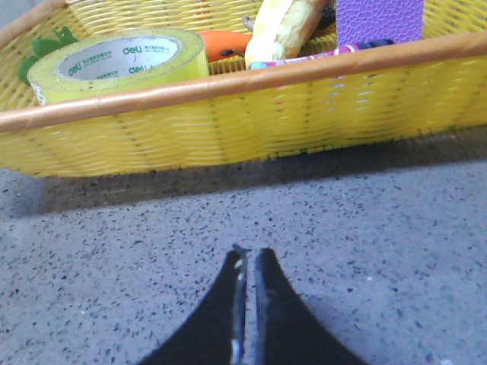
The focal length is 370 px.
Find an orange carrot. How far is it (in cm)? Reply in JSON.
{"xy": [224, 44], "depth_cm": 32.1}
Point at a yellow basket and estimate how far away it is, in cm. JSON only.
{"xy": [251, 114], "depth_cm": 17.9}
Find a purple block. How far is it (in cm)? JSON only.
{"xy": [379, 19], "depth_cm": 27.5}
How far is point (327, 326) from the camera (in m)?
0.144
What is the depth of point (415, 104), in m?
0.188
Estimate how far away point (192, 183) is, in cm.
22.3
